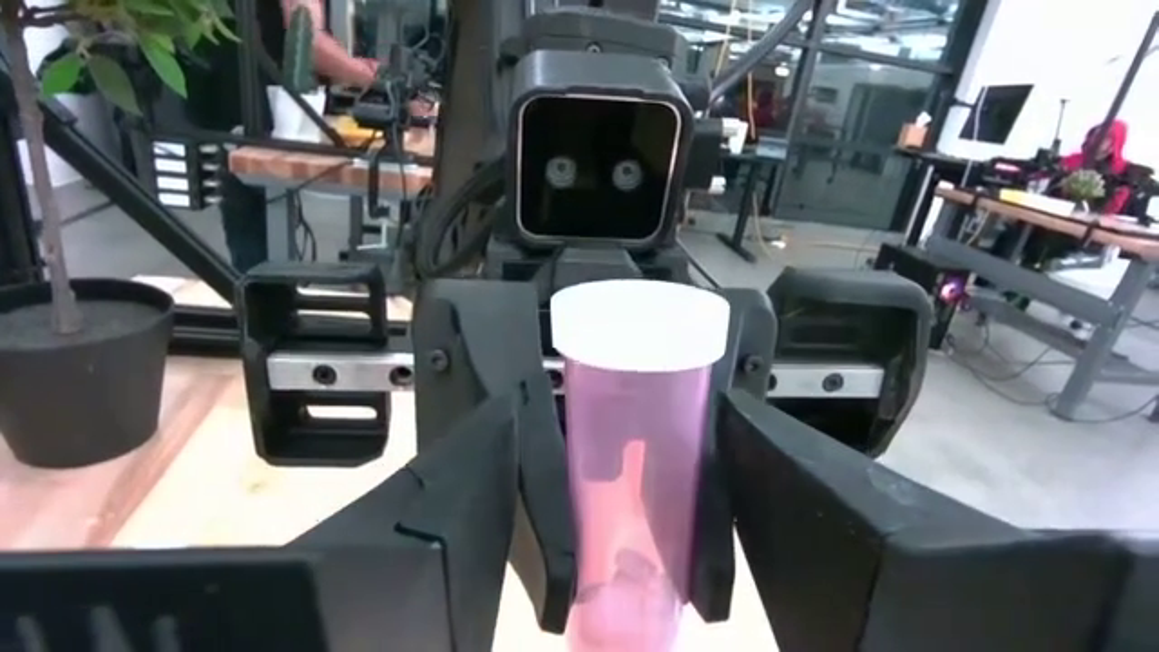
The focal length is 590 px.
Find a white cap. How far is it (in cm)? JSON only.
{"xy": [629, 325], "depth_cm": 8.5}
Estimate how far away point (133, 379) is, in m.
0.39
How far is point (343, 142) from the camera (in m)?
1.54
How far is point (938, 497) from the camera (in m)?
0.07
